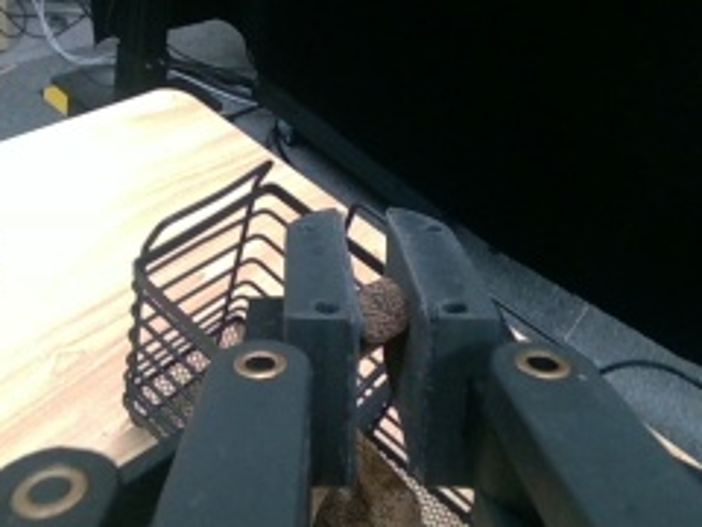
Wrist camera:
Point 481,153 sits 119 centimeters from the camera.
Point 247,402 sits 7 centimeters from the camera.
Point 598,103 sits 102 centimeters from the camera.
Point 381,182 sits 138 centimeters from the camera.
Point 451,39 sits 115 centimeters from the camera.
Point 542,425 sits 6 centimeters from the camera.
